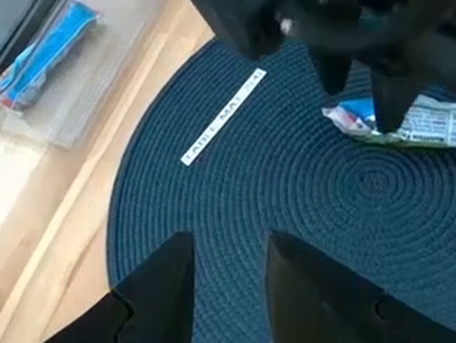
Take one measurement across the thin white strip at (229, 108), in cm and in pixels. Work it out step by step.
True size: about 9.8 cm
Opposite edges: (183, 164), (262, 70)
Size in the image = sqrt((262 - 183)^2 + (164 - 70)^2) = 123 px
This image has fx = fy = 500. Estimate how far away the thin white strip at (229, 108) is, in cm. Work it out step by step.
Distance = focal length * true size / size in the image = 500 * 9.8 / 123 = 39.8 cm
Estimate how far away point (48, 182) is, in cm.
42.4
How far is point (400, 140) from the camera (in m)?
0.310
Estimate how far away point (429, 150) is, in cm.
31.5
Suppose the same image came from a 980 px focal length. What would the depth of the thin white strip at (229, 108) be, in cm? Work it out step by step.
Distance = focal length * true size / size in the image = 980 * 9.8 / 123 = 78.1 cm
